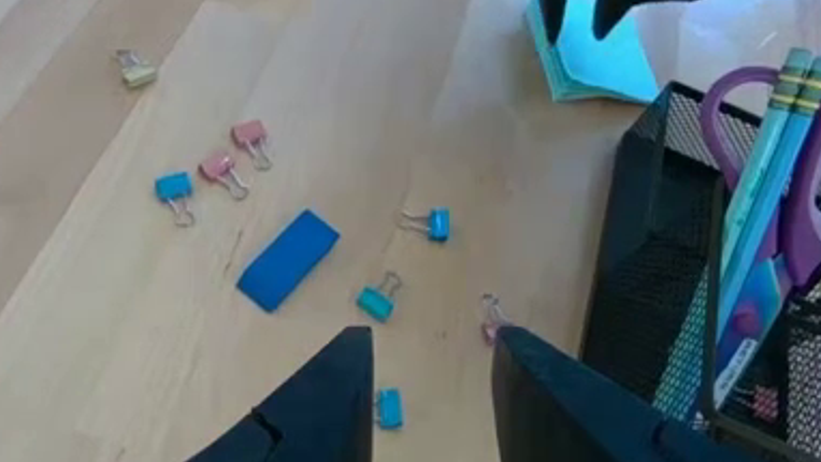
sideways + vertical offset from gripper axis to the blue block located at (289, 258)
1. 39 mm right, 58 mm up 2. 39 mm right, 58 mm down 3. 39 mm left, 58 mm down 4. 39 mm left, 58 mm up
3
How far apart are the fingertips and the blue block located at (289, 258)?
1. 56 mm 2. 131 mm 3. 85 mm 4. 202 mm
4
